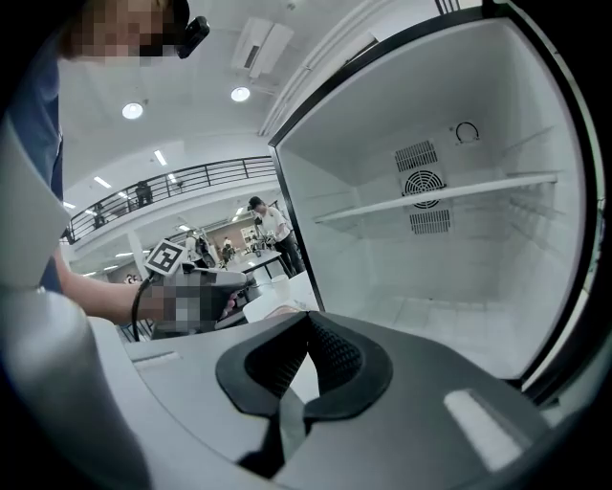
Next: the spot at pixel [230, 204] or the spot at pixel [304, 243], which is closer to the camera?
the spot at pixel [304, 243]
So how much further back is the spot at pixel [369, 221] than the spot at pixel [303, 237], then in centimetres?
10.6 cm
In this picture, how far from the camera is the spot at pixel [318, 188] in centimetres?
29.4 cm
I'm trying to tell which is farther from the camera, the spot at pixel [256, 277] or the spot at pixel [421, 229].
the spot at pixel [256, 277]
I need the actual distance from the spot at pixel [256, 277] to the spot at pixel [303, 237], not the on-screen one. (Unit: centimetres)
346.5 cm
